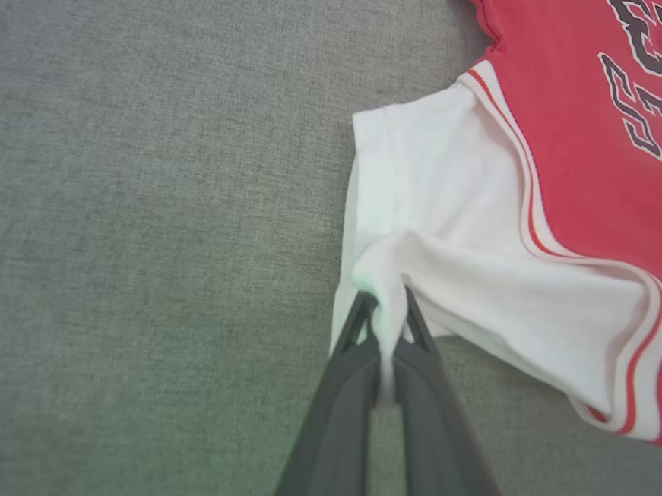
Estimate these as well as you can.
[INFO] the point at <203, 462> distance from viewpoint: 121 mm
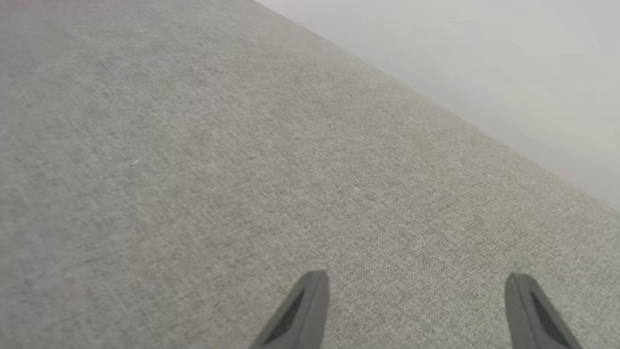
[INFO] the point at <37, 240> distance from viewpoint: 157 mm
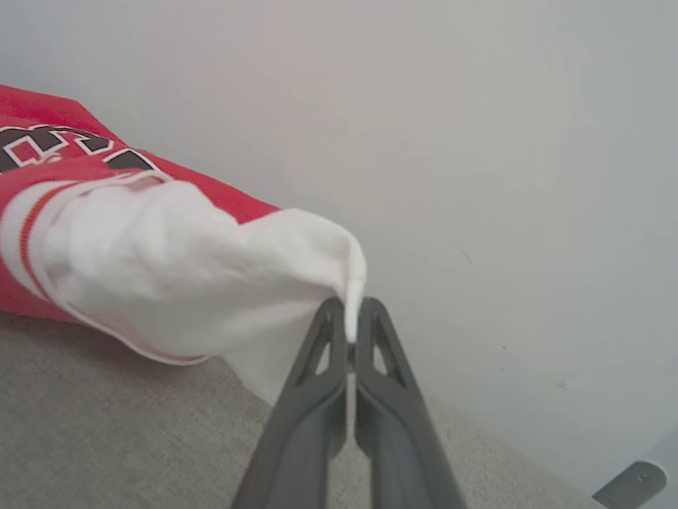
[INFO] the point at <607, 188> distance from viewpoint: 372 mm
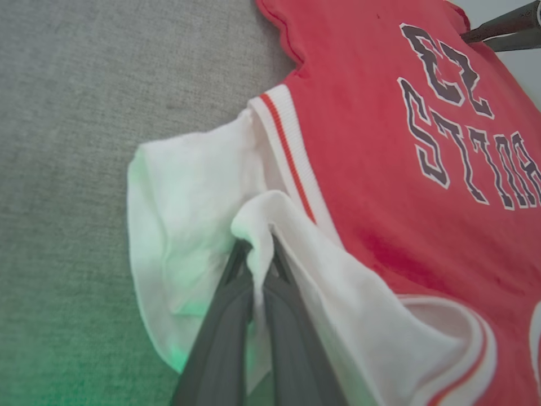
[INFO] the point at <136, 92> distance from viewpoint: 99 mm
